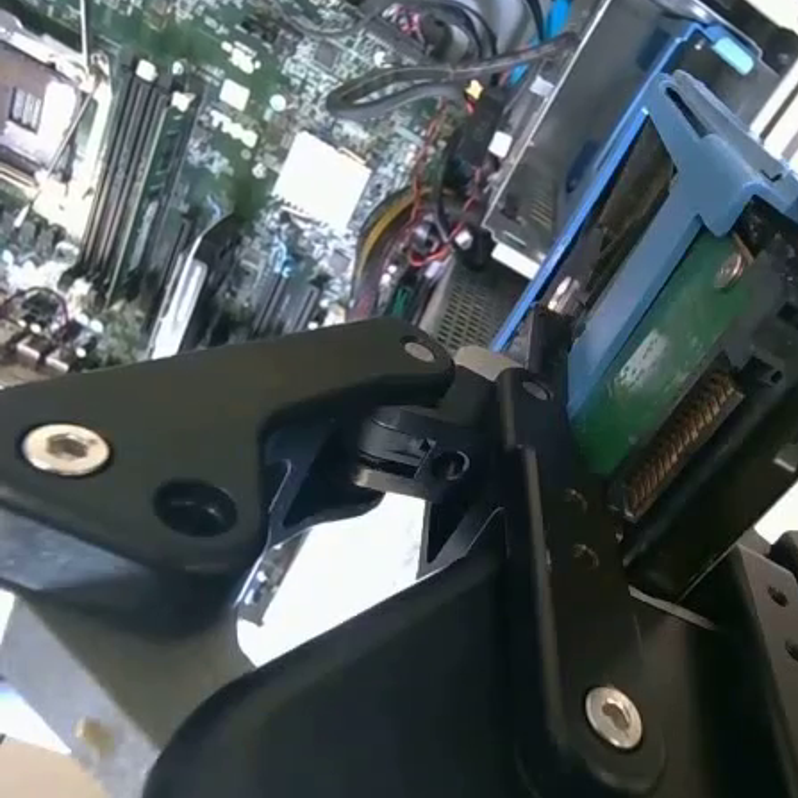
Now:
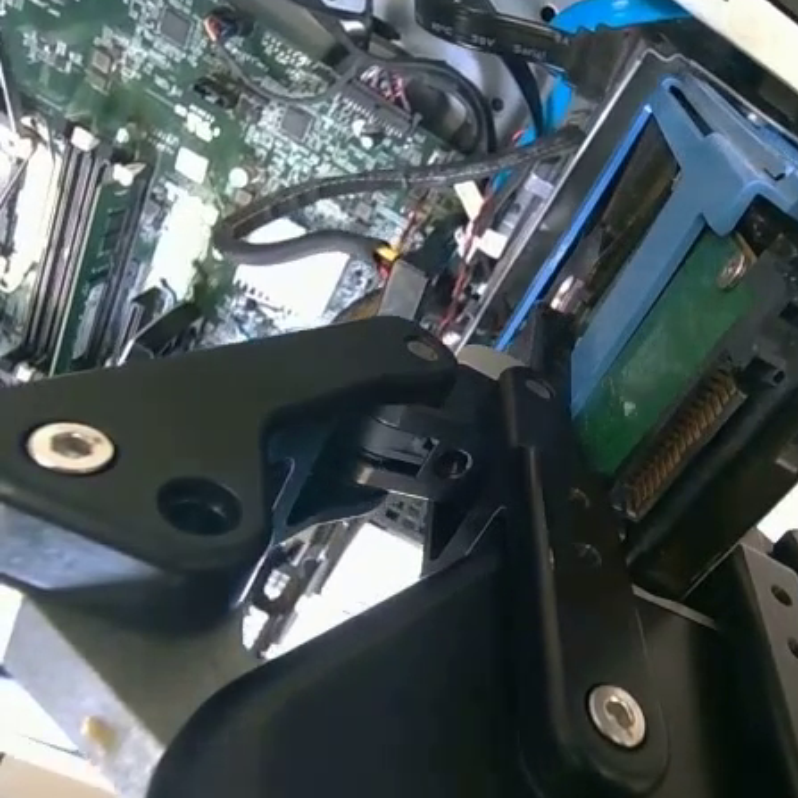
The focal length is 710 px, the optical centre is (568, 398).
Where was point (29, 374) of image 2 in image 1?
[87, 288]
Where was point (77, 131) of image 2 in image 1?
[142, 63]
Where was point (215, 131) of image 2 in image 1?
[256, 64]
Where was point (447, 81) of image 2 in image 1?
[455, 14]
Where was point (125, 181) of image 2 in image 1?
[182, 107]
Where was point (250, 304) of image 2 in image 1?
[284, 217]
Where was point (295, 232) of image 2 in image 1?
[325, 150]
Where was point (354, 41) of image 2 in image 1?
out of view
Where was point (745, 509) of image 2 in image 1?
on the gripper
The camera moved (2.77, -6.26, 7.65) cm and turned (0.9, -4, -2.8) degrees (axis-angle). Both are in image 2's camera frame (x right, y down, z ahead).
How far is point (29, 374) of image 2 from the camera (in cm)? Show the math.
In image 1: (87, 288)
Lens distortion: too large to triangulate
Depth by eye ≈ 37.7 cm
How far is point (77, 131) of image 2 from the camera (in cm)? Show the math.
In image 1: (142, 63)
Lens distortion: small
Corrected for the turn = (142, 63) rotated by (-0.9, 4, 2.8) degrees = (225, 70)
Shift in x = 225 − 77 = 148 px
Pixels from centre = 225 − 568 = -343 px
Depth = (focal length × move right − pixels from centre × move ahead) / shift = (710 × 2.77 − (-343) × 7.65) / 148 = (1966.7 − (-2623.95)) / 148 = 4590.65 / 148 = 31.0 cm
